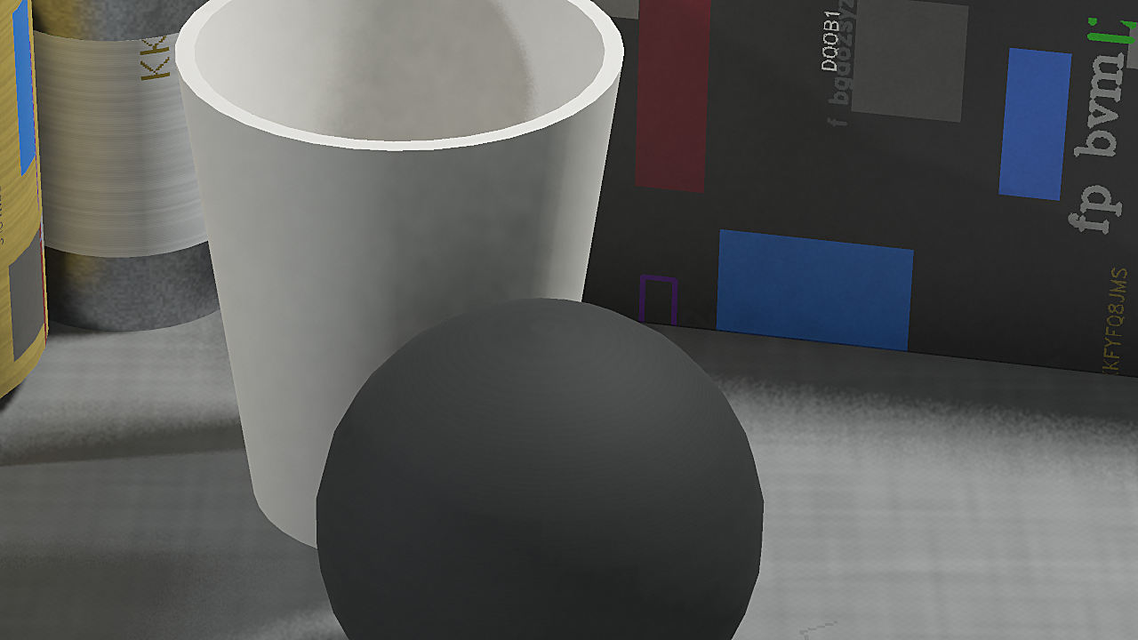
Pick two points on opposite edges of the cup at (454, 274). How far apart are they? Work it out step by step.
True span ~ 5.9 cm
Opposite edges: (214, 274), (585, 274)
Apparent span = 585 - 214 = 371 px
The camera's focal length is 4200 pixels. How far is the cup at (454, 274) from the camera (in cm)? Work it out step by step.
Distance = focal length * true span / apparent span = 4200 * 5.9 / 371 = 66.8 cm
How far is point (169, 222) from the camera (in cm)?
73.2
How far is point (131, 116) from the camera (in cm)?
72.0
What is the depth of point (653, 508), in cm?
59.7
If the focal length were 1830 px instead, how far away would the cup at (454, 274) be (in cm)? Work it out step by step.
Distance = focal length * true span / apparent span = 1830 * 5.9 / 371 = 29.1 cm
